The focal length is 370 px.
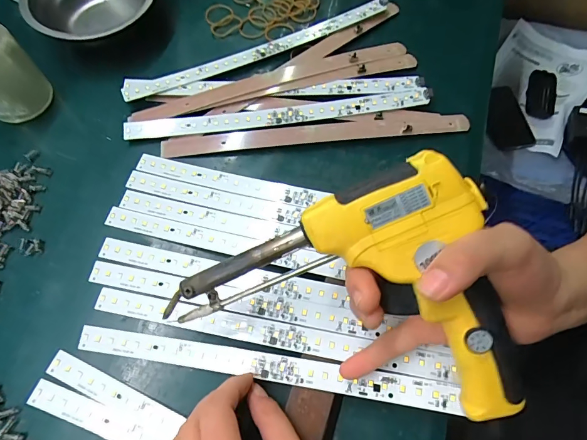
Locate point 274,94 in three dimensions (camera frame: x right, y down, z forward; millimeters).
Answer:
(-19, -122, 361)

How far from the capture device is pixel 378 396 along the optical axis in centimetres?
23.9

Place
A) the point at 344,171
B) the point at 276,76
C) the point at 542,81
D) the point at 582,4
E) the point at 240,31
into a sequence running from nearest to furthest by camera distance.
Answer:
the point at 344,171, the point at 276,76, the point at 240,31, the point at 542,81, the point at 582,4

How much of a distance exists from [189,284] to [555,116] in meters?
0.86

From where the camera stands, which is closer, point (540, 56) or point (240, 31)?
point (240, 31)

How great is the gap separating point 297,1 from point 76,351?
1.353ft

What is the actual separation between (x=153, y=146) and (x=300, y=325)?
21.3cm

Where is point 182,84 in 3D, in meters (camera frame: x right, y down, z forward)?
(-0.110, -0.134, 0.365)

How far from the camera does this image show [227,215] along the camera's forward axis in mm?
310

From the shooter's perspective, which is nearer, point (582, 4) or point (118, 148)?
point (118, 148)

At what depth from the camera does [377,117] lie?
1.138ft

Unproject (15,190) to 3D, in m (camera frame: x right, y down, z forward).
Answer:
(-0.241, -0.025, 0.321)

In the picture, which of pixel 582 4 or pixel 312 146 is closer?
pixel 312 146

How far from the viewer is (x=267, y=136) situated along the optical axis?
1.119ft

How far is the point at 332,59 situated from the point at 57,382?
36.4 centimetres

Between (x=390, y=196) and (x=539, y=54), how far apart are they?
0.92 meters

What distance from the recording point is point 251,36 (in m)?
0.40

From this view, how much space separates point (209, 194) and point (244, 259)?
122 mm

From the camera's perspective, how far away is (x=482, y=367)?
200 millimetres

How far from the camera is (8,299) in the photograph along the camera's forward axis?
11.40 inches

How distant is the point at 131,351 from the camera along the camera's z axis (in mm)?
272

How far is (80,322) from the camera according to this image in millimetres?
282

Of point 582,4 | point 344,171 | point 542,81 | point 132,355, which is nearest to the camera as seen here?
point 132,355
